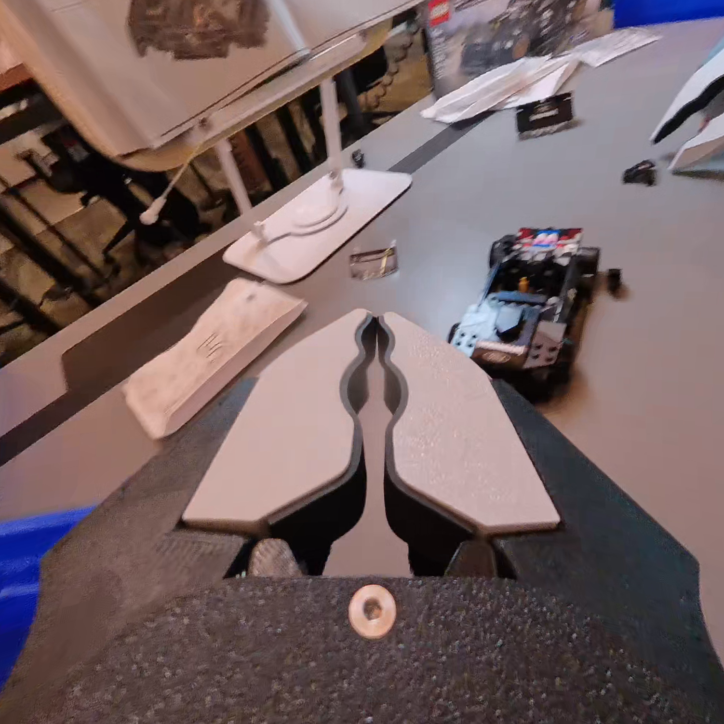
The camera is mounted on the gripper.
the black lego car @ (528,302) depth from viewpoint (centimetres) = 25.7
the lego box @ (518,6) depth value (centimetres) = 54.0
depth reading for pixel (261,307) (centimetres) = 39.9
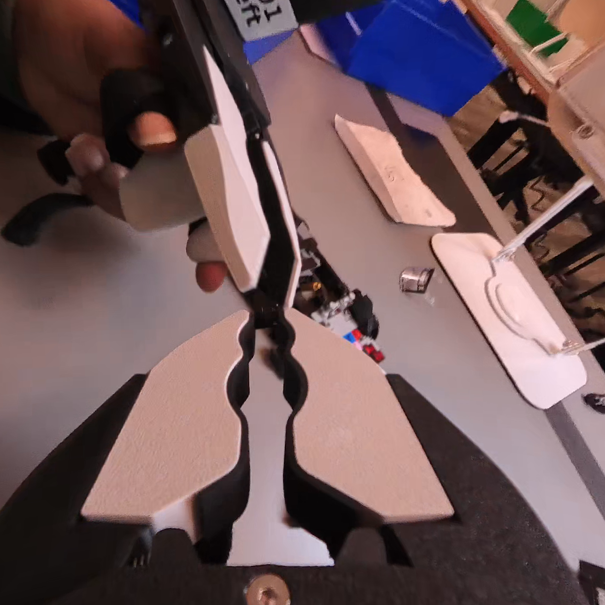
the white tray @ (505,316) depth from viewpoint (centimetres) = 45.3
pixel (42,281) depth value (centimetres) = 20.1
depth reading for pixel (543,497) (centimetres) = 33.0
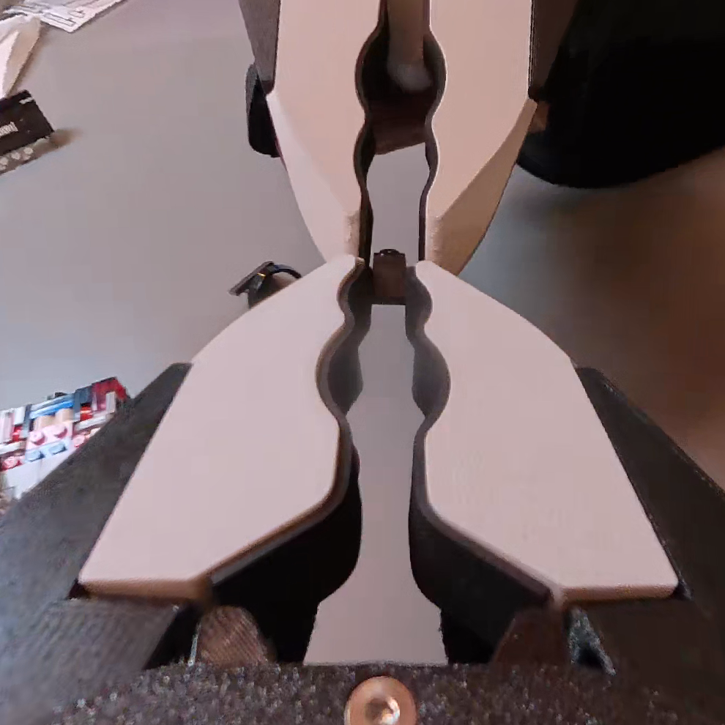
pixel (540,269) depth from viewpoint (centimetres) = 26.9
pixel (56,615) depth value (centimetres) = 6.4
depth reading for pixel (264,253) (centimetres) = 30.4
